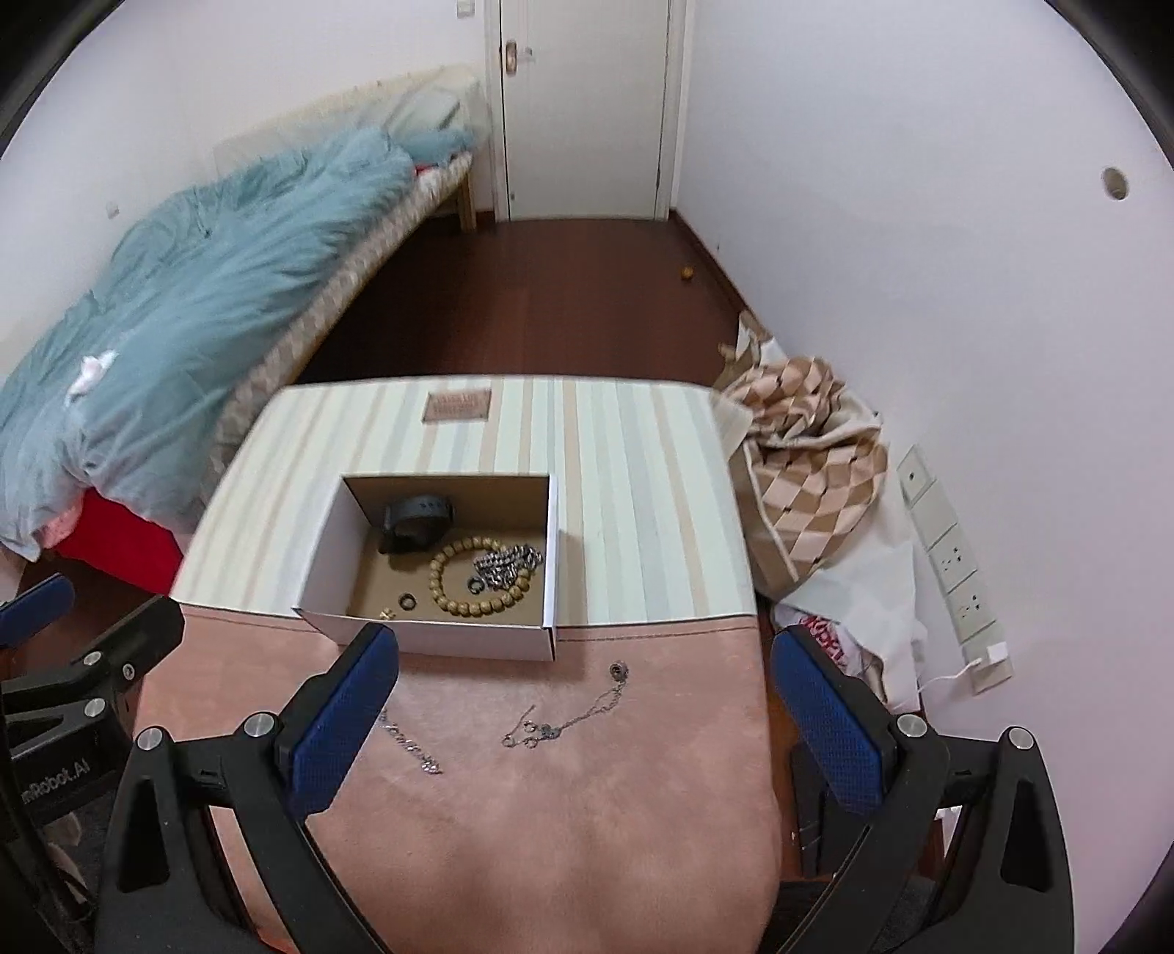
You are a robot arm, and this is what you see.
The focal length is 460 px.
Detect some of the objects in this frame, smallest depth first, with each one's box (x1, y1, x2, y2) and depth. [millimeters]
- silver necklace: [502, 661, 629, 749], 283 mm
- white cardboard box: [294, 475, 558, 661], 335 mm
- wooden bead bracelet: [430, 536, 531, 617], 342 mm
- silver metal chain: [473, 544, 544, 591], 355 mm
- checkered cloth bag: [723, 358, 888, 600], 756 mm

